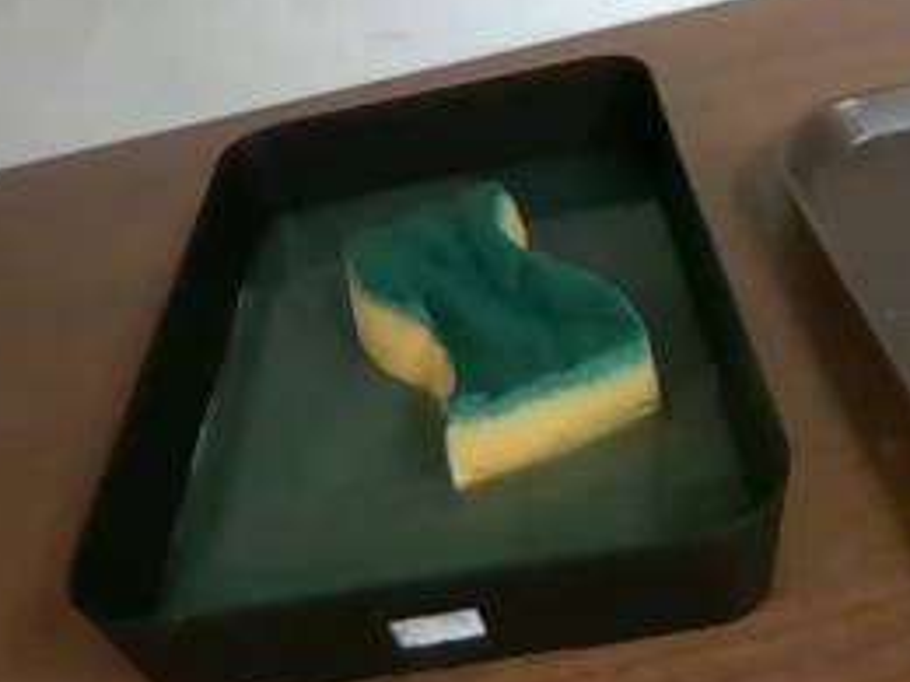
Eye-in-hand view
### How wide does the hand have to open to take the green-and-yellow sponge? Report lengths in mm. A rough figure will do.
80 millimetres.

